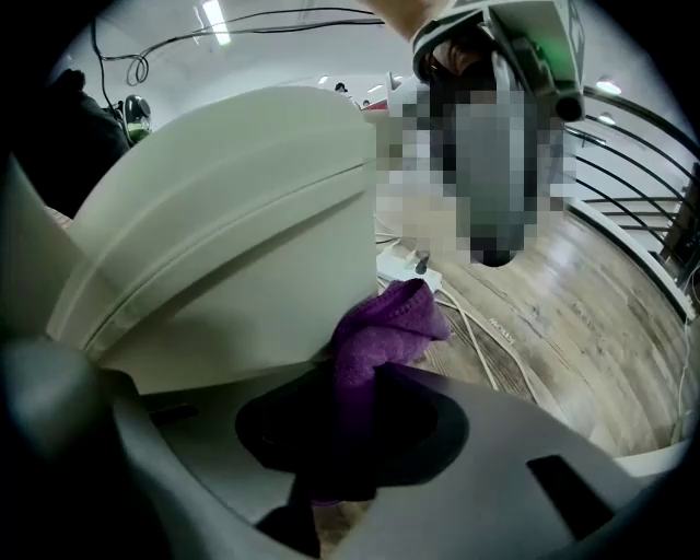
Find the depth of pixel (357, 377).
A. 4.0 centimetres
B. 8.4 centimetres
B
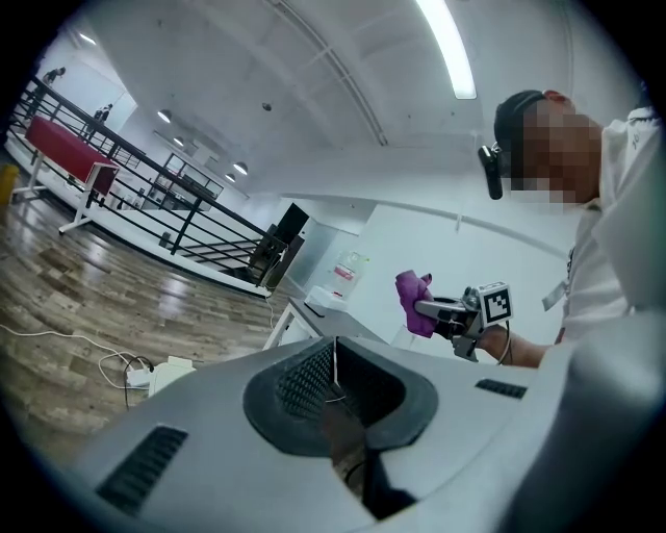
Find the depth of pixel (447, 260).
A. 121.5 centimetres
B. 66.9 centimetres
A
